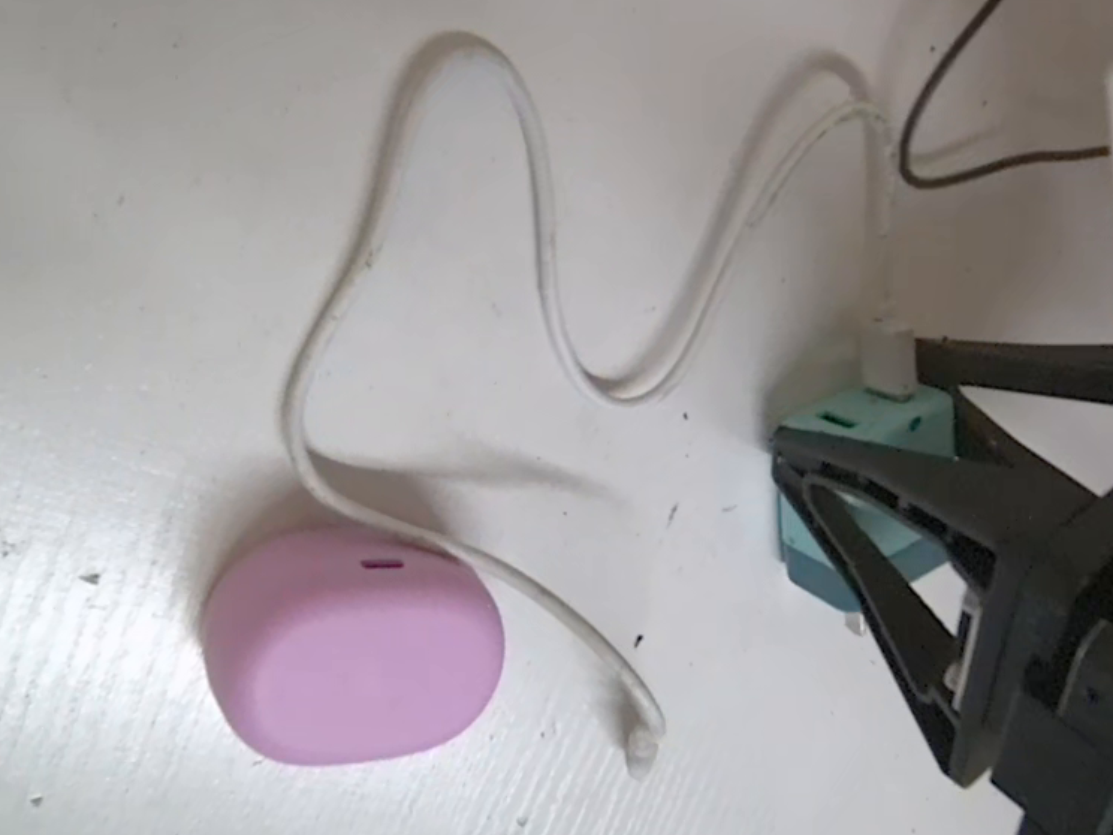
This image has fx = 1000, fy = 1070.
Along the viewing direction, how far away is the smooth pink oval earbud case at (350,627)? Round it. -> Roughly 7 inches from the viewpoint.
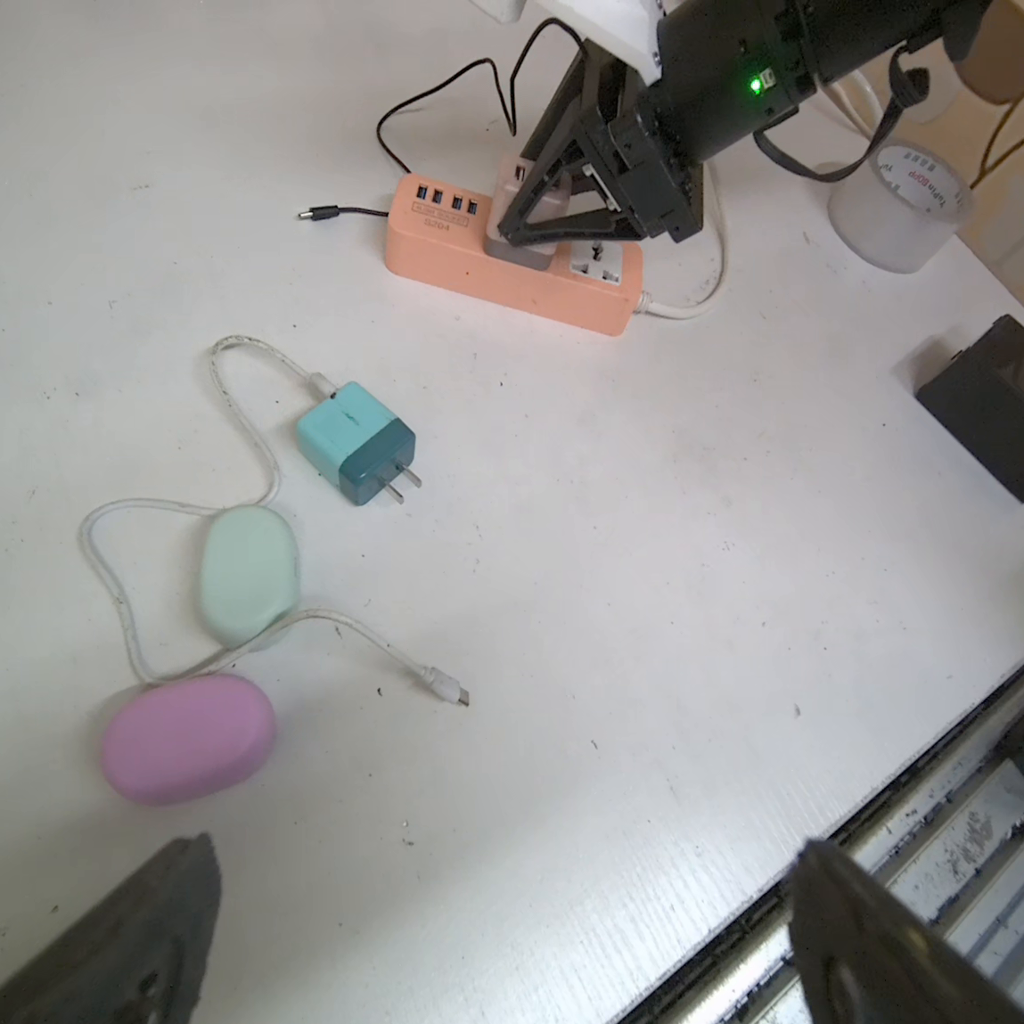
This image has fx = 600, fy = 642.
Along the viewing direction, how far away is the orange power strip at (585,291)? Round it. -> Roughly 14 inches from the viewpoint.
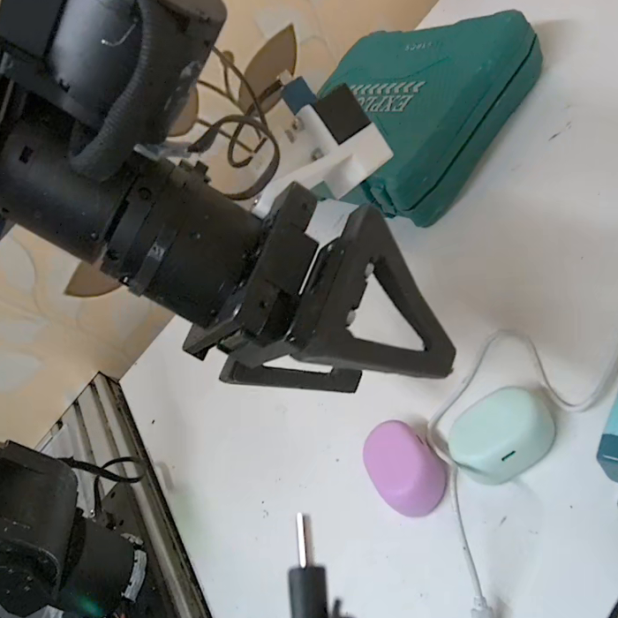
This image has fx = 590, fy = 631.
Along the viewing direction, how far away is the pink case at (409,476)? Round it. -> Roughly 14 inches from the viewpoint.
